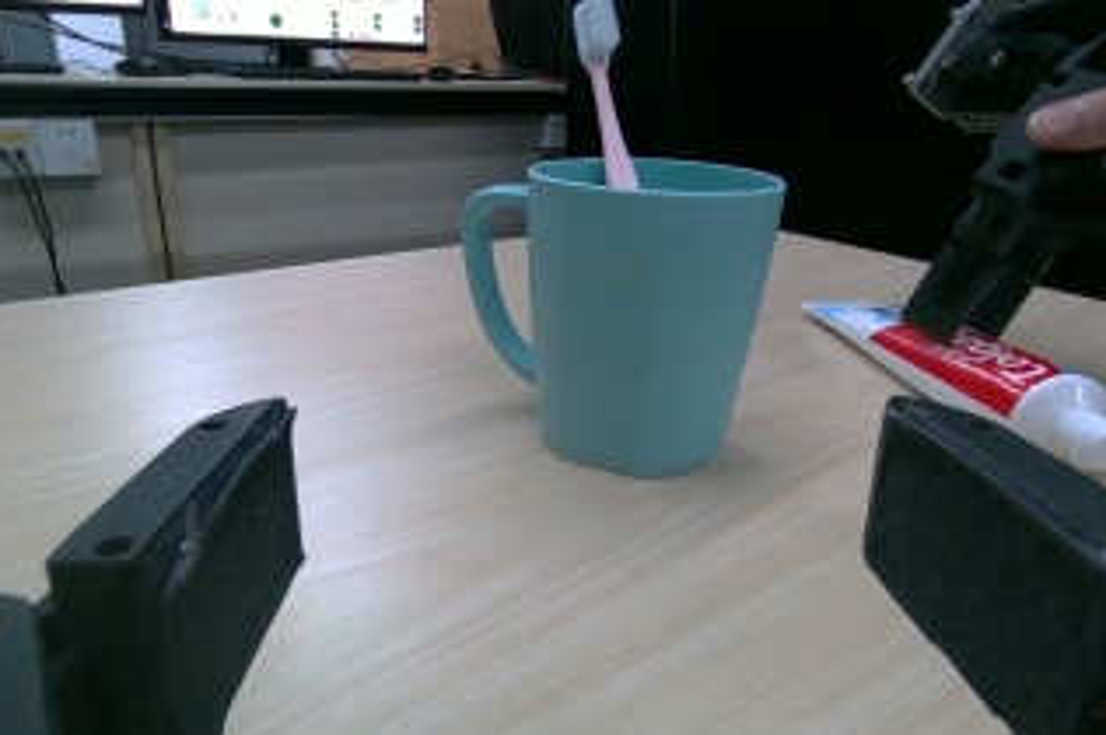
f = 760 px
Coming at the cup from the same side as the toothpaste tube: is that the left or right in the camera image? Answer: right
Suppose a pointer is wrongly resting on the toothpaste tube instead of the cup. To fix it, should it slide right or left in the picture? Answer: left
